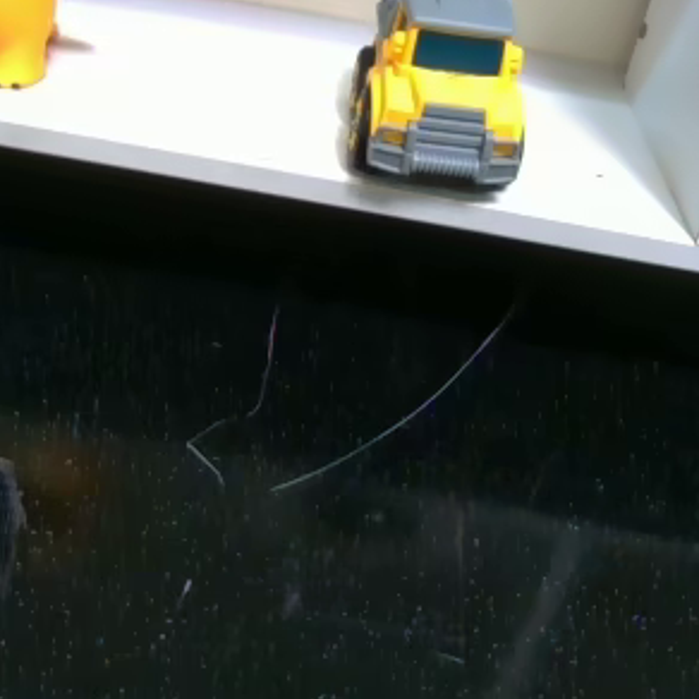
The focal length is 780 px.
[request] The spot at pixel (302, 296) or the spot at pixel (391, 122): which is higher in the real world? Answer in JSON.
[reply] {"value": "spot at pixel (391, 122)"}
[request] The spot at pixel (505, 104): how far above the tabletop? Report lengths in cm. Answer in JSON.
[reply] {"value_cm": 12.9}
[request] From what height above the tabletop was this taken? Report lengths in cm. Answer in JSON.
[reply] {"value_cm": 22.8}
